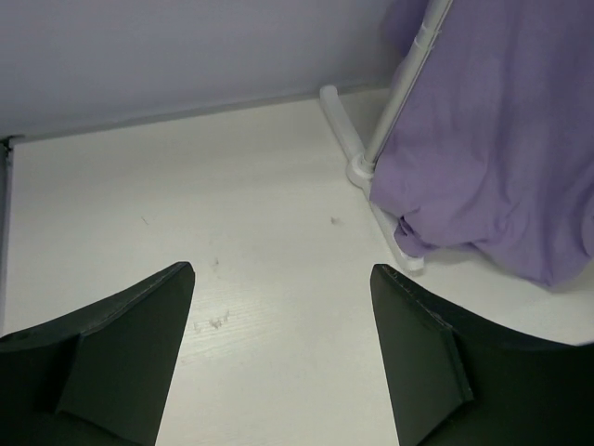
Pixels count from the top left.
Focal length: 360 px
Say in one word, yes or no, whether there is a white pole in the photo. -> Yes
As seen in the photo, which lies farther from the camera: the spot at pixel column 256, row 349 or the spot at pixel column 264, row 235? -> The spot at pixel column 264, row 235.
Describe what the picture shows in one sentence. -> Two black gripper fingers point toward a pale surface where a white rack with purple fabric hanging beside it stands near a plain grey wall.
Between the spot at pixel column 535, row 31 and the spot at pixel column 499, row 139, how much farther out is the latter? Use centimetres. -> It's 7.8 cm deeper.
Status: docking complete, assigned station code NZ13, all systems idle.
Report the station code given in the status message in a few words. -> NZ13
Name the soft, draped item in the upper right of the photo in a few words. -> A purple cloth
